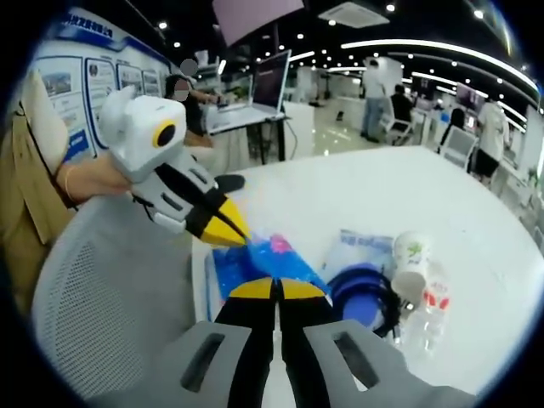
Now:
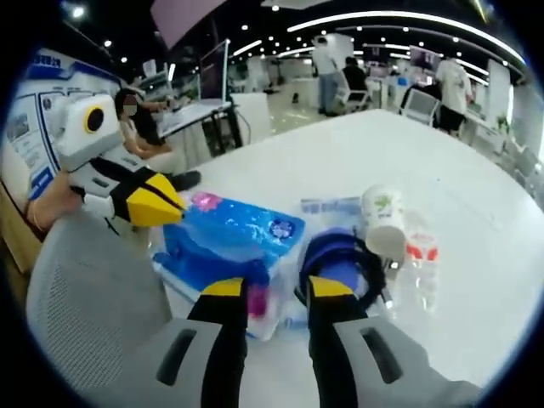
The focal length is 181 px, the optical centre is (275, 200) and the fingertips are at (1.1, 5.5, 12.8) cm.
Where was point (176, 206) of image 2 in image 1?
[242, 235]
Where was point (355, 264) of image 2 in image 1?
[377, 300]
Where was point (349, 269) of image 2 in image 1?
[372, 304]
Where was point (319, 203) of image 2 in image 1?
[356, 236]
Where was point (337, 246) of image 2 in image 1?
[365, 281]
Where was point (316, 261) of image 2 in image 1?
[346, 290]
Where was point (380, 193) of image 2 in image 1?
[413, 240]
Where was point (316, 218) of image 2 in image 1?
[352, 251]
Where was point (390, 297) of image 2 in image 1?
[399, 334]
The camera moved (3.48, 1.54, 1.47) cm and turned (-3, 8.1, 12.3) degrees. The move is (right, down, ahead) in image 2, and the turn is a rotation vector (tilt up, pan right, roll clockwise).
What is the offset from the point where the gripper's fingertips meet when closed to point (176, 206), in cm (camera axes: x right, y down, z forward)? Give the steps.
Same point in image 1: (242, 235)
Lens distortion: too large to triangulate
Estimated depth ≈ 13.5 cm
Right of the camera ≈ -8.3 cm
Down from the camera ≈ 0.5 cm
Offset = (right, down, depth) - fingertips = (-8.3, 0.5, 13.5) - (1.1, 5.5, 12.8) = (-9.4, -5.0, 0.7) cm
Between the fingers? no
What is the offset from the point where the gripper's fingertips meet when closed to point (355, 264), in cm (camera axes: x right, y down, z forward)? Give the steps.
Same point in image 1: (377, 300)
Lens distortion: too large to triangulate
Estimated depth ≈ 19.9 cm
Right of the camera ≈ 9.9 cm
Down from the camera ≈ 8.0 cm
Offset = (right, down, depth) - fingertips = (9.9, 8.0, 19.9) - (1.1, 5.5, 12.8) = (8.8, 2.5, 7.1) cm
Between the fingers? no
